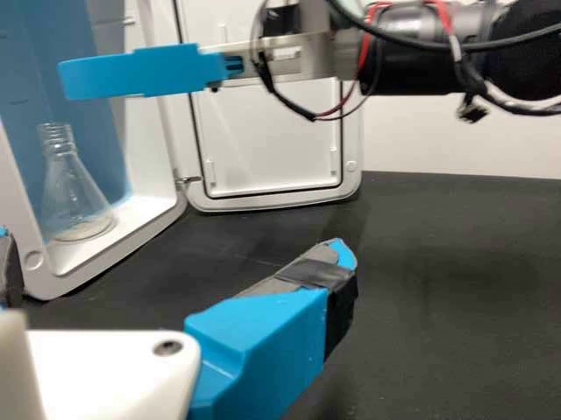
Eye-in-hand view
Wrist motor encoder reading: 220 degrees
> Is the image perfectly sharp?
No, it looks somewhat soft and blurry, especially the white part at the bottom left.
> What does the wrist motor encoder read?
The wrist motor encoder reads 220 degrees.
> What's nearer the camera in this picture, the flask @ (71, 187) or pixel (386, 139)?
the flask @ (71, 187)
> Say how far the flask @ (71, 187) is from pixel (21, 136).
about 0.191 meters
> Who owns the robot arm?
I can't tell from the photo who owns it.
> Camera-to-pixel (164, 155) range?
about 0.568 meters
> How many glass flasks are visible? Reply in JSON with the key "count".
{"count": 1}
> Give me the range from the camera to pixel (21, 136).
about 0.589 meters
